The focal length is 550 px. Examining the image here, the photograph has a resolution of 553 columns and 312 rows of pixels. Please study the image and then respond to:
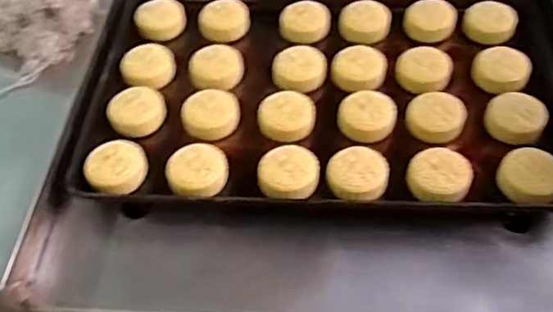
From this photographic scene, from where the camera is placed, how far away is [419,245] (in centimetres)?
62.0

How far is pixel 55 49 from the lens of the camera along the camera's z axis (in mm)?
758

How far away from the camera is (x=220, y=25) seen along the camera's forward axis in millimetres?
825

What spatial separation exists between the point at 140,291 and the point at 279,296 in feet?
0.508

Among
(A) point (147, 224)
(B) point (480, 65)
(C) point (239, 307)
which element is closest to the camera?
(C) point (239, 307)

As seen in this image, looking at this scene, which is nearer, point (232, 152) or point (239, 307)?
point (239, 307)

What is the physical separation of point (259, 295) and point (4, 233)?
0.333m

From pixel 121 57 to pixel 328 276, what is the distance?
42.8 cm

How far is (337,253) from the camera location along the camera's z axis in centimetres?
61.9

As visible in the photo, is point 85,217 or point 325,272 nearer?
point 325,272

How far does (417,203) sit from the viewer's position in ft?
2.003

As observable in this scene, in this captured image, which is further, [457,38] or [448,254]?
[457,38]

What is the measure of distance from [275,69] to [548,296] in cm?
43.3

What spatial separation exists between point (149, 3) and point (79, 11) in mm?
103

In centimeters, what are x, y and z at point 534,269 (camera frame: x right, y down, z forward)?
(28.3, 12.4, 58.7)

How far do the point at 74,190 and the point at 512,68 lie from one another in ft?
1.861

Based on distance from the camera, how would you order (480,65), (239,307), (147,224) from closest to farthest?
(239,307), (147,224), (480,65)

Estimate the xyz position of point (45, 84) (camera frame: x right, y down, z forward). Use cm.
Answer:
(-30.8, -9.4, 74.5)

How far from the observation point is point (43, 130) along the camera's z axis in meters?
0.721

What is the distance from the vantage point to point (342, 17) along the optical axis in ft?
2.655

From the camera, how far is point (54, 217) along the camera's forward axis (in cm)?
66.2

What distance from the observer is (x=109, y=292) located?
1.955 ft

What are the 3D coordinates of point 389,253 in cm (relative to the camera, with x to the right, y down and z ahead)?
(12.9, 11.1, 61.5)
